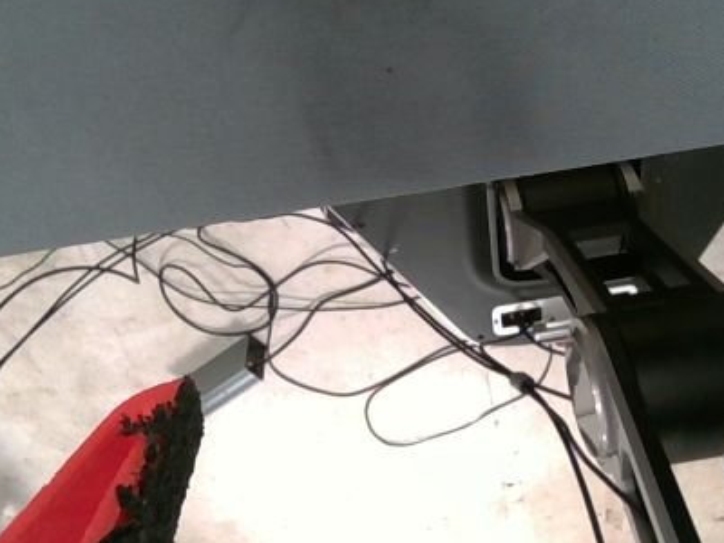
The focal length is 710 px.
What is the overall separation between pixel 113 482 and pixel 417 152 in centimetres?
16.3

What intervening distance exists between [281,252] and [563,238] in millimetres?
690

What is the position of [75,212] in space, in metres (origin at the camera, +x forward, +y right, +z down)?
(0.228, -0.091, -0.019)

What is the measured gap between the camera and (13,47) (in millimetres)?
195

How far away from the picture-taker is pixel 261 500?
1.762 metres

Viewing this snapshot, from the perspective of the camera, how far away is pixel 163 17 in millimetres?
191

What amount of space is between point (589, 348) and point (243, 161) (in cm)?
37.1

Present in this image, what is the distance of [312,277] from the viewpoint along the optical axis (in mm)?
1352

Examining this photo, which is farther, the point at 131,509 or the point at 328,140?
the point at 328,140

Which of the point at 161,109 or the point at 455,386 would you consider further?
the point at 455,386

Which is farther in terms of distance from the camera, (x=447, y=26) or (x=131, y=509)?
(x=447, y=26)

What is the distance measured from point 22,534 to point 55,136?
16.9 cm

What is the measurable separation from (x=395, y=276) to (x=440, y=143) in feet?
2.517

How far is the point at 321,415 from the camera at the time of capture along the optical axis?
158.3cm

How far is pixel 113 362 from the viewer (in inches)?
57.94

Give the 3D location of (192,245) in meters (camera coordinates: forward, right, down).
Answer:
(1.304, -0.308, -0.049)

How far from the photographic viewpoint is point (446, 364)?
1497 millimetres

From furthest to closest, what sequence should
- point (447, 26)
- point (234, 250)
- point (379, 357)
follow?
1. point (379, 357)
2. point (234, 250)
3. point (447, 26)

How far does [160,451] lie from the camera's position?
8.1 centimetres

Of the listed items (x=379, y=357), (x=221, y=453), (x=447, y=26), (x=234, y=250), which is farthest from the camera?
(x=221, y=453)

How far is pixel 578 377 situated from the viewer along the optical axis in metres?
0.561

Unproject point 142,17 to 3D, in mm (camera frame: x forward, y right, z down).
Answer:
(191, -59, -69)

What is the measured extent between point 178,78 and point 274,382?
1353 mm
